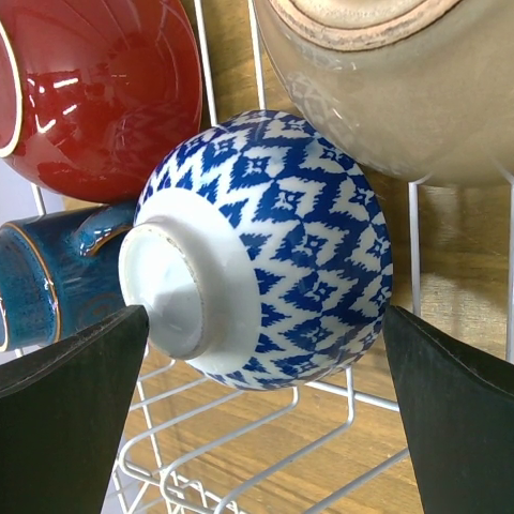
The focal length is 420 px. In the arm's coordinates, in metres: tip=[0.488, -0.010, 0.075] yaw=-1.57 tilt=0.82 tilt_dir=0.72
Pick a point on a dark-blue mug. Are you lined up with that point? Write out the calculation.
Dark-blue mug: pixel (38, 281)
Going straight down, the gripper lands at: (264, 314)
Error right in the image ≈ -0.101 m
Error up in the image ≈ 0.001 m
Image right, in the arm's axes = (cos(yaw), sin(yaw)) = (cos(-1.57), sin(-1.57)) = (0.001, -1.000)
Image up, in the arm's axes = (-sin(yaw), cos(yaw)) = (1.000, 0.001)
Move = error right × image right + error up × image up = -0.101 × (0.001, -1.000) + 0.001 × (1.000, 0.001) = (0.001, 0.101) m
Target = tip + move = (0.488, -0.010) + (0.001, 0.101) = (0.489, 0.091) m
Distance to move = √(0.001² + 0.101²) = 0.101 m
Lined up (within 0.02 m)? 0.101 ≥ 0.02, so no
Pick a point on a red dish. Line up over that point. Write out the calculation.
Red dish: pixel (80, 90)
Going straight down, the gripper lands at: (264, 314)
Error right in the image ≈ -0.077 m
Error up in the image ≈ 0.078 m
Image right, in the arm's axes = (cos(yaw), sin(yaw)) = (cos(-1.57), sin(-1.57)) = (0.001, -1.000)
Image up, in the arm's axes = (-sin(yaw), cos(yaw)) = (1.000, 0.001)
Move = error right × image right + error up × image up = -0.077 × (0.001, -1.000) + 0.078 × (1.000, 0.001) = (0.078, 0.077) m
Target = tip + move = (0.488, -0.010) + (0.078, 0.077) = (0.566, 0.067) m
Distance to move = √(0.078² + 0.077²) = 0.110 m
Lined up before moving (within 0.02 m)? 0.110 ≥ 0.02, so no
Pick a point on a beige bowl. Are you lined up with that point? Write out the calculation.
Beige bowl: pixel (440, 91)
Going straight down, the gripper lands at: (264, 314)
Error right in the image ≈ 0.060 m
Error up in the image ≈ 0.069 m
Image right, in the arm's axes = (cos(yaw), sin(yaw)) = (cos(-1.57), sin(-1.57)) = (0.001, -1.000)
Image up, in the arm's axes = (-sin(yaw), cos(yaw)) = (1.000, 0.001)
Move = error right × image right + error up × image up = 0.060 × (0.001, -1.000) + 0.069 × (1.000, 0.001) = (0.069, -0.060) m
Target = tip + move = (0.488, -0.010) + (0.069, -0.060) = (0.557, -0.070) m
Distance to move = √(0.069² + (-0.060)²) = 0.091 m
Lined up (within 0.02 m)? 0.091 ≥ 0.02, so no
